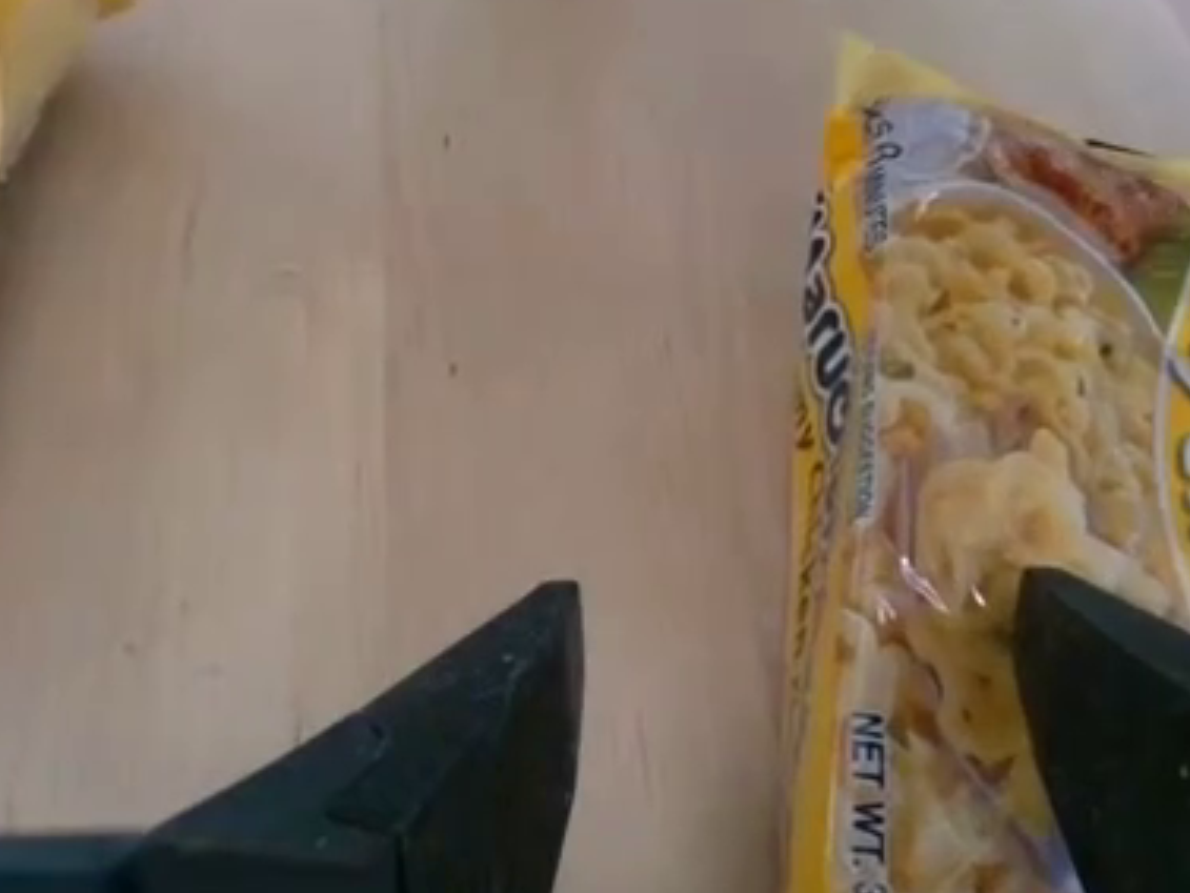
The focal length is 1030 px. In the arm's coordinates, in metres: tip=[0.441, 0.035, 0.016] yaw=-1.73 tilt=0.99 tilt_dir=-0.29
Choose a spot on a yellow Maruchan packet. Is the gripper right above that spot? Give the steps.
Yellow Maruchan packet: pixel (1156, 386)
Going straight down, the gripper lands at: (795, 647)
Offset right in the image ≈ 0.044 m
Offset up in the image ≈ 0.032 m
Image right, in the arm's axes = (cos(yaw), sin(yaw)) = (cos(-1.73), sin(-1.73)) = (-0.159, -0.987)
Image up, in the arm's axes = (-sin(yaw), cos(yaw)) = (0.987, -0.159)
Move = offset right × image right + offset up × image up = 0.044 × (-0.159, -0.987) + 0.032 × (0.987, -0.159) = (0.025, -0.049) m
Goal = tip + move = (0.441, 0.035) + (0.025, -0.049) = (0.466, -0.014) m
Distance to move = √(0.025² + (-0.049)²) = 0.055 m
Lined up (within 0.02 m)? 0.055 ≥ 0.02, so no
